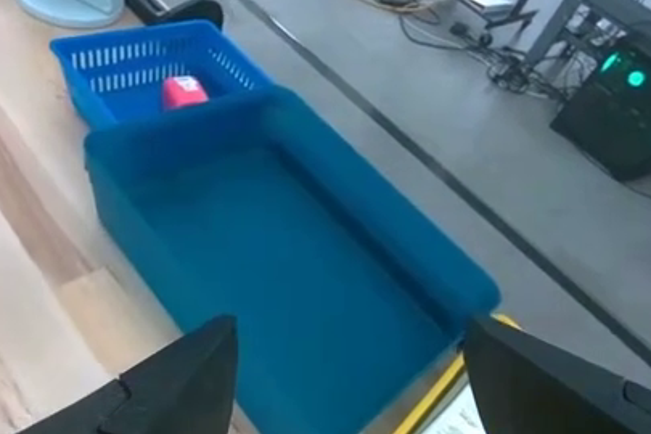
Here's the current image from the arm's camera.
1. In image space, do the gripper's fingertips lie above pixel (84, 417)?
Yes.
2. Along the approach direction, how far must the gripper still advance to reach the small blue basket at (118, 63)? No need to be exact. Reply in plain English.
Projected onto the approach axis, the distance from the fingertips to the small blue basket at (118, 63) comes to 15in.
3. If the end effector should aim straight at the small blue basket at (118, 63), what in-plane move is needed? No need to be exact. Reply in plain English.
You point straight at the small blue basket at (118, 63) after moving 7in to the left and 2in up.
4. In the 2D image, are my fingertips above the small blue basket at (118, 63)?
No.
